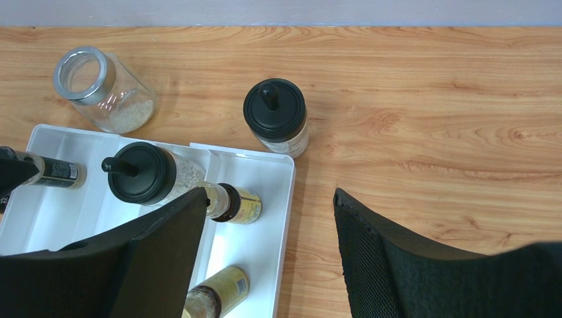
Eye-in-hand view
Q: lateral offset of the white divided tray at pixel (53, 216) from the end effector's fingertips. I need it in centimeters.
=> left 31.6 cm
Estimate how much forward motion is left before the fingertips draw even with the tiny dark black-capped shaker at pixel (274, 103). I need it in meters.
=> approx. 0.127 m
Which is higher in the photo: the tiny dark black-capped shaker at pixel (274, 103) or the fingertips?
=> the tiny dark black-capped shaker at pixel (274, 103)
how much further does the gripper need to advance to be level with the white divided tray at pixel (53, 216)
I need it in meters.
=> approx. 0.113 m
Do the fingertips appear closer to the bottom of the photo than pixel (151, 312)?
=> no
